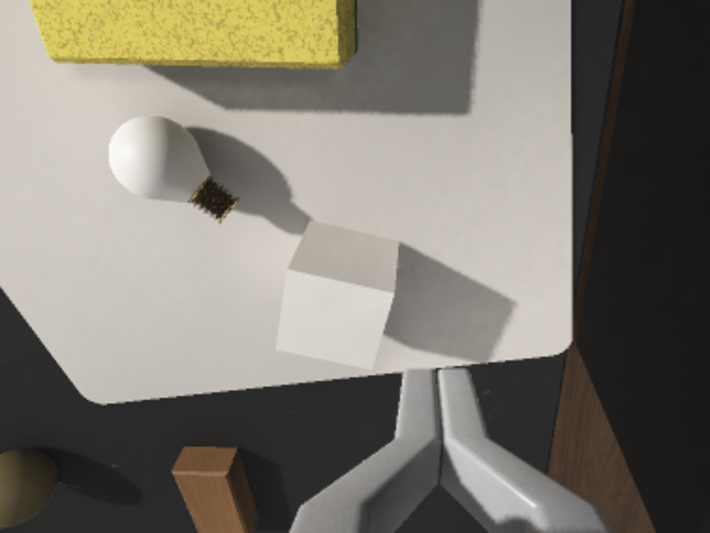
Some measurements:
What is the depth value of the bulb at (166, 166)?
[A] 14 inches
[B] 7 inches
B
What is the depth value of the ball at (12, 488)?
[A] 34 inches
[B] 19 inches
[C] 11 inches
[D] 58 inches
C
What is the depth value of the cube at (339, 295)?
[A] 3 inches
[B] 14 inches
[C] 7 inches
C
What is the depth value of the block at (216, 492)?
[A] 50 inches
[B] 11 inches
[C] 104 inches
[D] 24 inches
B
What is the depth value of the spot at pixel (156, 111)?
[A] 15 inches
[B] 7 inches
B
